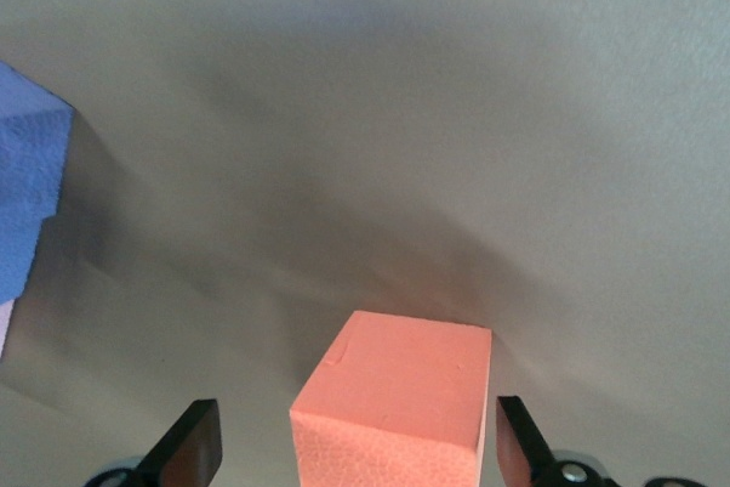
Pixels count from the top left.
Prompt: Does the orange block at (394,419) lie closer than 5 cm to the tips of the claw? Format: JSON
Response: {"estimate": true}

